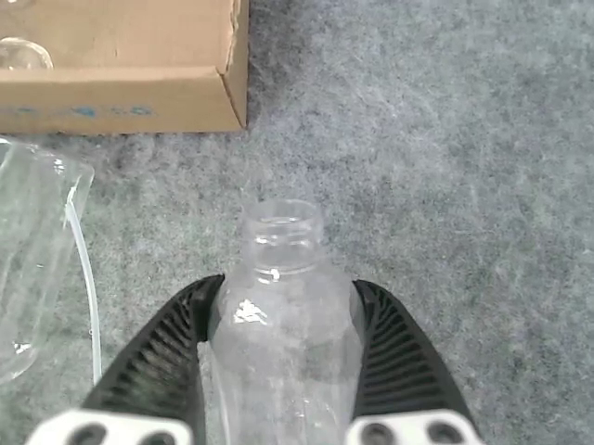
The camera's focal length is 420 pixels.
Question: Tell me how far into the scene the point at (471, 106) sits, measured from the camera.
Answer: ~18.9 cm

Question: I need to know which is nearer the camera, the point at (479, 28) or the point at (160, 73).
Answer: the point at (160, 73)

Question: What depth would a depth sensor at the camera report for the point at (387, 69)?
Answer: ~19.3 cm

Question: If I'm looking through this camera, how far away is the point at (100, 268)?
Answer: ~19.2 cm

